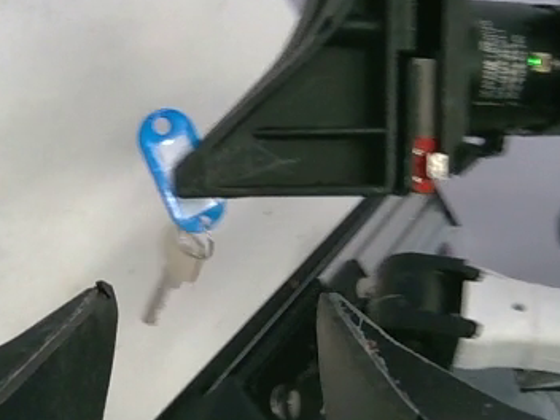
Is it the spot at pixel 180,186 or the spot at pixel 86,247 that's closer to the camera? Answer: The spot at pixel 180,186
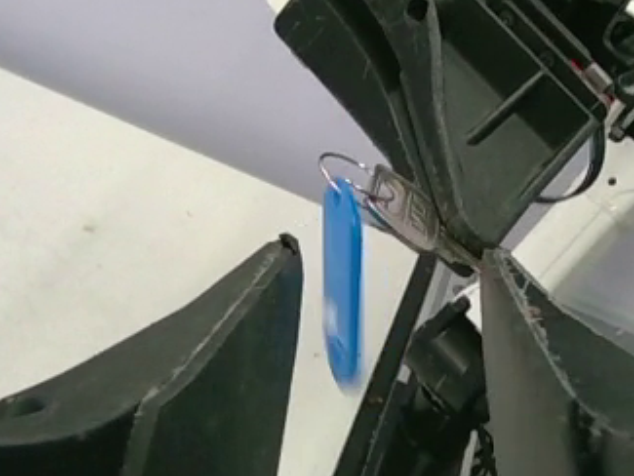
Is it the spot at pixel 471,135 or the spot at pixel 277,69 that's closer to the camera? Answer: The spot at pixel 471,135
